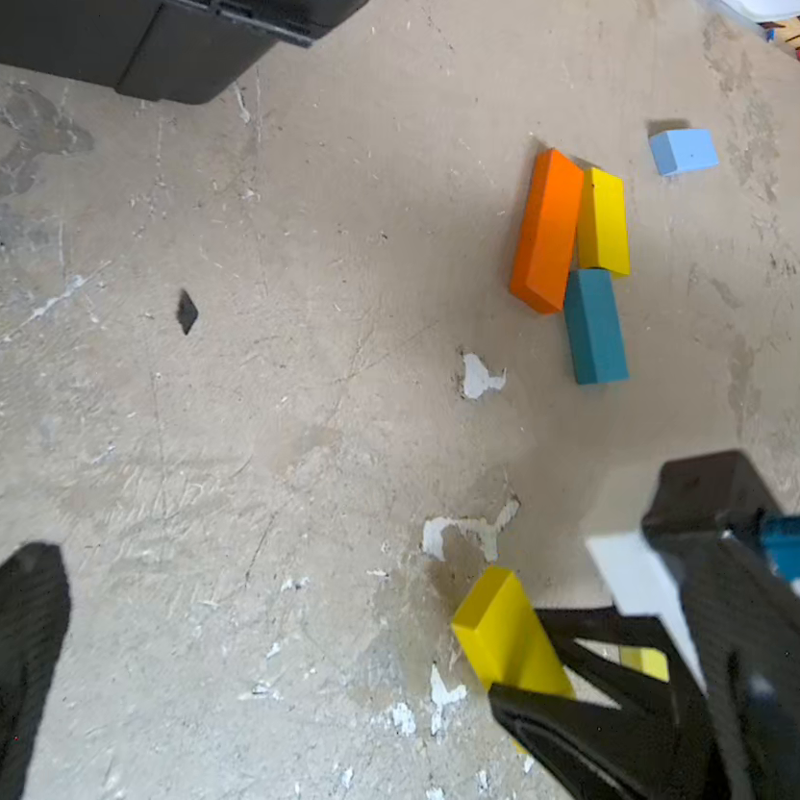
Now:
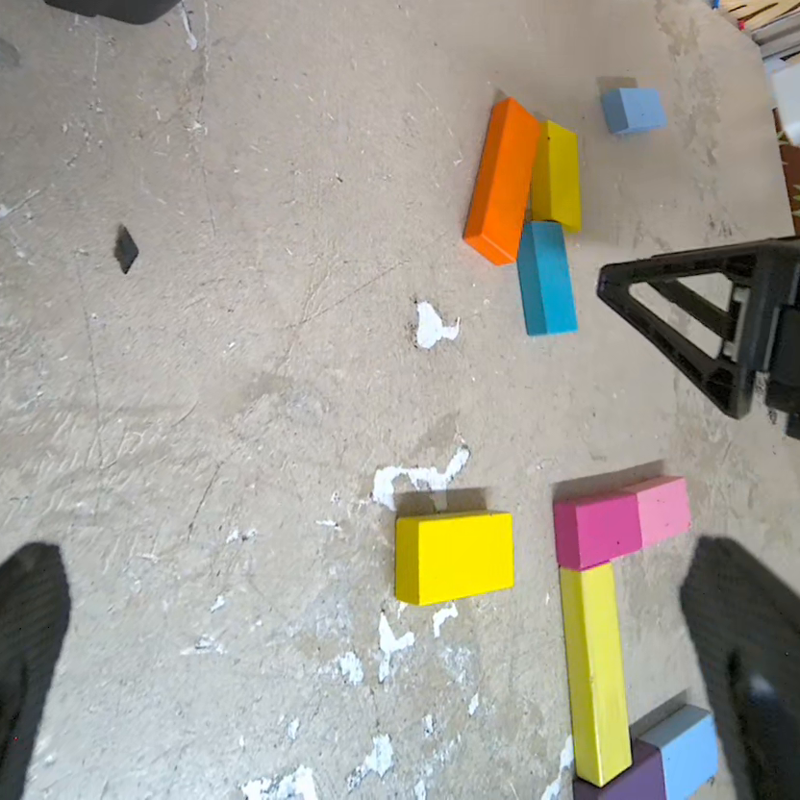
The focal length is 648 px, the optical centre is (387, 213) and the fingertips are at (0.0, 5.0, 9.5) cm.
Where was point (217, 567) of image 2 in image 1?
[273, 615]
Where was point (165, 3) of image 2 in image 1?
[220, 85]
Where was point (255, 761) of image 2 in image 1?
out of view
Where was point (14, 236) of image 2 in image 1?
[89, 303]
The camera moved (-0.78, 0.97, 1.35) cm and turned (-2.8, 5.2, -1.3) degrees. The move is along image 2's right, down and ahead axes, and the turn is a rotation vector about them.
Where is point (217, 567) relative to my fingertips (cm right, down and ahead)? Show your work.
Same point in image 1: (273, 615)
Lens distortion: small, but non-square pixels can throw off triangulation
Depth by eye ≈ 22.8 cm
Right of the camera ≈ -6.0 cm
Down from the camera ≈ 11.7 cm
Offset = (right, down, depth) - fingertips = (-6.0, 11.7, 22.8) - (0.0, 5.0, 9.5) = (-6.0, 6.7, 13.3) cm
Between the fingers? no
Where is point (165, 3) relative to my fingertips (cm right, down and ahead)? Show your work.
Same point in image 1: (220, 85)
Lens distortion: small, but non-square pixels can throw off triangulation
Depth by eye ≈ 23.1 cm
Right of the camera ≈ -7.9 cm
Down from the camera ≈ -7.0 cm
Offset = (right, down, depth) - fingertips = (-7.9, -7.0, 23.1) - (0.0, 5.0, 9.5) = (-7.9, -12.0, 13.6) cm
Between the fingers? no
